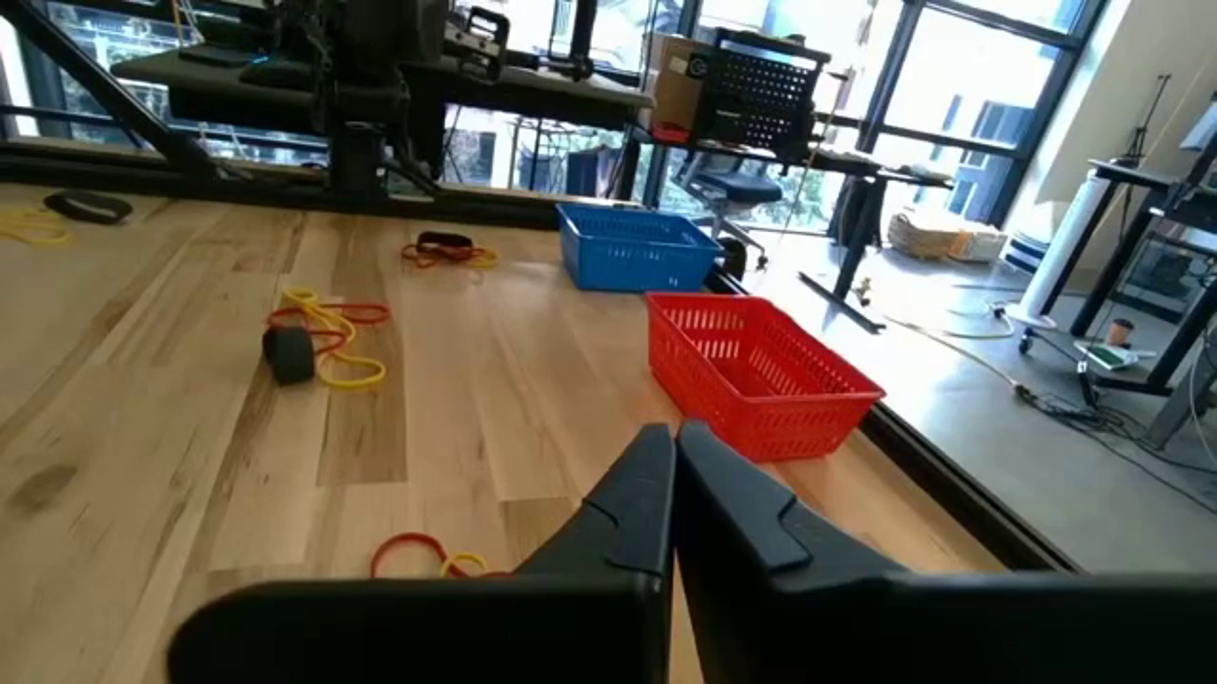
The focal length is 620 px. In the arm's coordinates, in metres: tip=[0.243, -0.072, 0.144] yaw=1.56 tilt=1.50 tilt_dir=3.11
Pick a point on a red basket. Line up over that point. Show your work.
Red basket: pixel (750, 373)
Where the gripper would land: below the picture
Error right in the picture: about 0.127 m
Error up in the picture: about 0.353 m
Picture right, in the arm's axes = (cos(yaw), sin(yaw)) = (cos(1.56), sin(1.56)) = (0.011, 1.000)
Picture up, in the arm's axes = (-sin(yaw), cos(yaw)) = (-1.000, 0.011)
Move = error right * picture right + error up * picture up = 0.127 * (0.011, 1.000) + 0.353 * (-1.000, 0.011) = (-0.352, 0.131) m
Goal = tip + move = (0.243, -0.072) + (-0.352, 0.131) = (-0.109, 0.059) m
Length of the move = sqrt((-0.352)^2 + 0.131^2) = 0.376 m
Lined up to begin with (within 0.02 m)? 0.376 >= 0.02, so no
